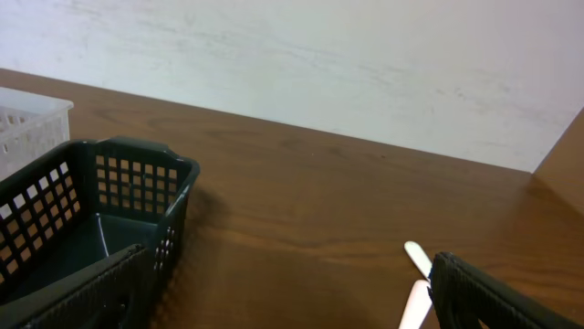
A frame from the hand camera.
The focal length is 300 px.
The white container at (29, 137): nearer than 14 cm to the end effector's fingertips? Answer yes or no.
no
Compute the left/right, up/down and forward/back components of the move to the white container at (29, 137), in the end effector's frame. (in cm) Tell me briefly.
Go 24.6 cm left, 2.1 cm down and 18.7 cm forward.
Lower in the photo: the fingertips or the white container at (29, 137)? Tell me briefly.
The fingertips are lower in the photo.
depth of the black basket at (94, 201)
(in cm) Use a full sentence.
The black basket appears at a camera distance of 30.3 cm.
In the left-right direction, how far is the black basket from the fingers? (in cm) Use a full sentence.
The left-right offset of the black basket with respect to the end effector is 20.2 cm left.
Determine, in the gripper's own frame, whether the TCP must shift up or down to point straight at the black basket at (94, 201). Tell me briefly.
You'd move down.
